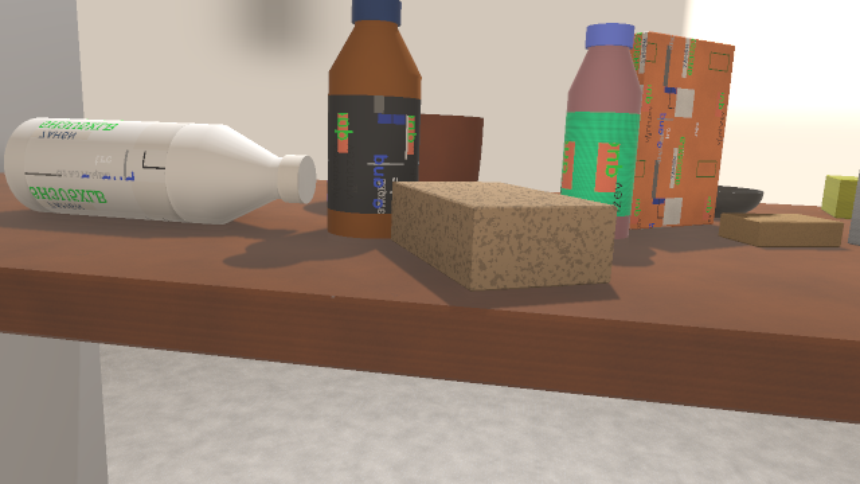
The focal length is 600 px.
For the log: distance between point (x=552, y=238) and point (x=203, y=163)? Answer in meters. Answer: 0.216 meters
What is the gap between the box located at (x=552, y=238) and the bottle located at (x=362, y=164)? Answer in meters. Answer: 0.007 meters
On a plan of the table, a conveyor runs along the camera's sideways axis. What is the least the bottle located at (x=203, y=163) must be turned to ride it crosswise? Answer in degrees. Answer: 79°
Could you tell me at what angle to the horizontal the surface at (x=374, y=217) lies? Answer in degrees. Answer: 89°
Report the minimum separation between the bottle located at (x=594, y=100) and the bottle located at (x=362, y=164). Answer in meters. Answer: 0.098 meters
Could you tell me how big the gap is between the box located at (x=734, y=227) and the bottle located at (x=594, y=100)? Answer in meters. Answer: 0.066 meters
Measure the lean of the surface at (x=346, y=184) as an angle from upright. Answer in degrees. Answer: 0°
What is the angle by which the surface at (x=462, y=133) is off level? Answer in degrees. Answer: 89°
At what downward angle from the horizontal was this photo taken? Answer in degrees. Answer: 10°
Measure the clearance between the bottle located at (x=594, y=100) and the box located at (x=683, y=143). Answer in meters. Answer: 0.015 meters
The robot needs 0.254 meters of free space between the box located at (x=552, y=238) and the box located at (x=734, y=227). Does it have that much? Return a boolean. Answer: False
